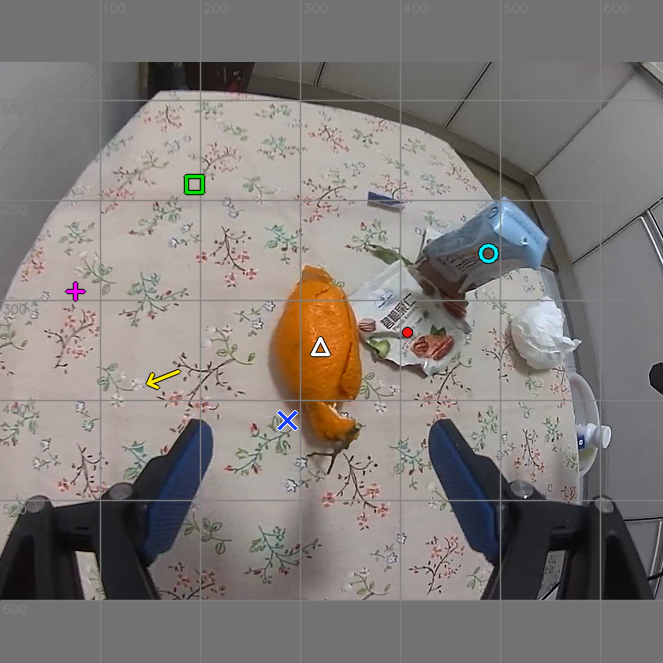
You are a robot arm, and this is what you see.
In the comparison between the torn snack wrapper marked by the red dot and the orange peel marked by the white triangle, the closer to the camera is the orange peel.
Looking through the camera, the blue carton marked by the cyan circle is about 0.215 meters away.
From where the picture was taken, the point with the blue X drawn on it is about 0.224 meters away.
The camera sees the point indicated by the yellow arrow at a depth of 0.203 meters.
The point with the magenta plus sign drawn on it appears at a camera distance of 0.204 meters.
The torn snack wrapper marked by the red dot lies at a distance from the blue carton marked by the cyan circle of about 0.091 meters.
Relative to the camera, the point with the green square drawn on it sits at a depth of 0.264 meters.
